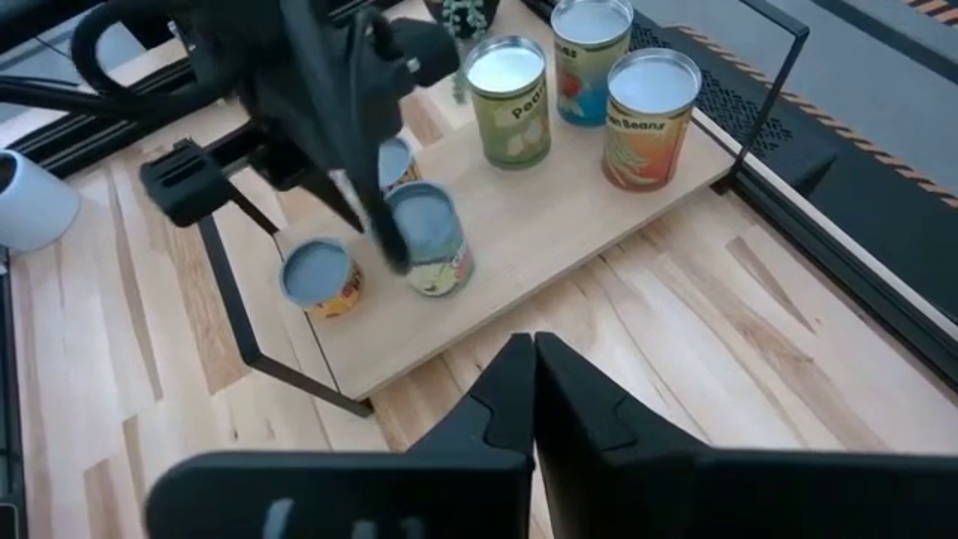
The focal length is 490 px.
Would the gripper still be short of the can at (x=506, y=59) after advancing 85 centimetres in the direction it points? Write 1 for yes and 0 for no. 0
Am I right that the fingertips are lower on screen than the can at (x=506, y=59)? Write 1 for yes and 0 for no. 1
